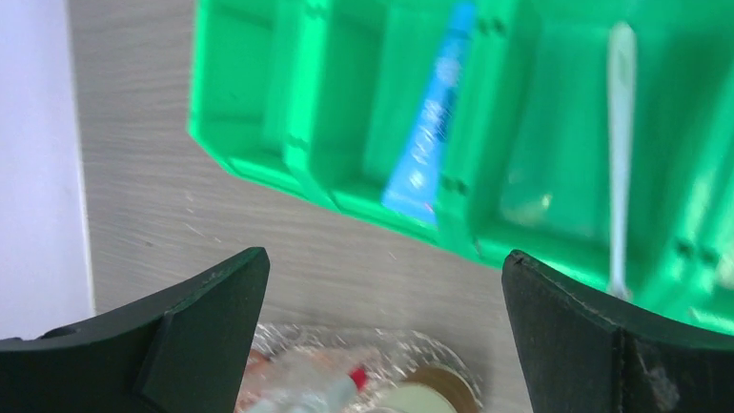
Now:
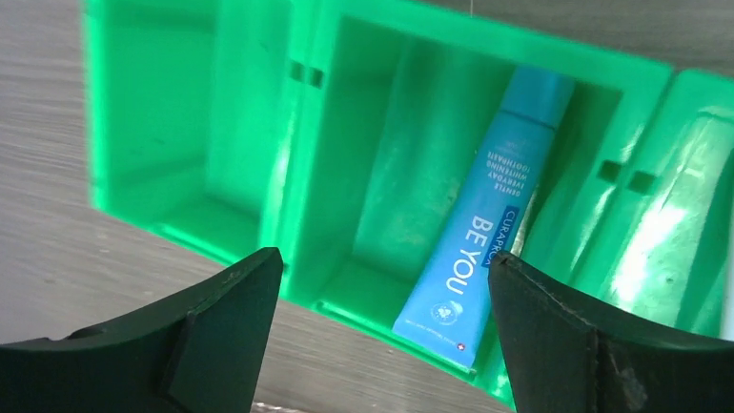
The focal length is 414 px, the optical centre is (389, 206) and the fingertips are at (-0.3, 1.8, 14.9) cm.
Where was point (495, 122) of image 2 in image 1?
[442, 41]
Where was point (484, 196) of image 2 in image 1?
[432, 86]
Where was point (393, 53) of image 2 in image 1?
[381, 17]
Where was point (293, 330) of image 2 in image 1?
[319, 252]
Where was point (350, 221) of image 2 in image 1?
[356, 139]
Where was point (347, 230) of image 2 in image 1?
[354, 146]
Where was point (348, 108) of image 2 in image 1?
[347, 46]
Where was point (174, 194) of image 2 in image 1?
[241, 141]
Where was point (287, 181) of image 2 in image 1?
[300, 95]
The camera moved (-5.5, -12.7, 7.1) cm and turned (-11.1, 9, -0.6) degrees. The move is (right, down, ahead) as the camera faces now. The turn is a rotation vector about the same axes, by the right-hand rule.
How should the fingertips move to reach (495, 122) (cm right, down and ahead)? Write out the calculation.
Match in image 1: (442, 41)
Lens distortion: small
With the camera's turn undone = (442, 41) rotated by (11.1, -9, 0.6) degrees = (381, -59)
Parallax in y = -59 − 122 = -181 px
Pixels from centre = -59 − 206 = -265 px
Depth = (focal length × move down − pixels from centre × move ahead) ÷ parallax = (414 × (-12.7) − (-265) × 7.1) ÷ (-181) = (-5257.8 − (-1881.5)) ÷ (-181) = -3376.3 ÷ (-181) = 18.7 cm
Right of the camera = (x − centre x) × depth ÷ focal length = (495 − 389) × 18.7 ÷ 414 = 4.8 cm
Down from the camera = (y − centre y) × depth ÷ focal length = (122 − 206) × 18.7 ÷ 414 = -3.8 cm
Offset = (right, down, depth) − fingertips = (4.8, -3.8, 18.7) − (-0.3, 1.8, 14.9) = (5.1, -5.6, 3.8) cm
Between the fingers? no
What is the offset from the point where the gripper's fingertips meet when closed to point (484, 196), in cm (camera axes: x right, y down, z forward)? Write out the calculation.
Match in image 1: (432, 86)
Lens distortion: small
With the camera's turn undone = (432, 86) rotated by (11.1, -9, 0.6) degrees = (369, -7)
Parallax in y = -7 − 196 = -203 px
Pixels from centre = -7 − 206 = -213 px
Depth = (focal length × move down − pixels from centre × move ahead) ÷ parallax = (414 × (-12.7) − (-213) × 7.1) ÷ (-203) = (-5257.8 − (-1512.3)) ÷ (-203) = -3745.5 ÷ (-203) = 18.5 cm
Right of the camera = (x − centre x) × depth ÷ focal length = (484 − 389) × 18.5 ÷ 414 = 4.2 cm
Down from the camera = (y − centre y) × depth ÷ focal length = (196 − 206) × 18.5 ÷ 414 = -0.4 cm
Offset = (right, down, depth) − fingertips = (4.2, -0.4, 18.5) − (-0.3, 1.8, 14.9) = (4.5, -2.2, 3.6) cm
Between the fingers? no
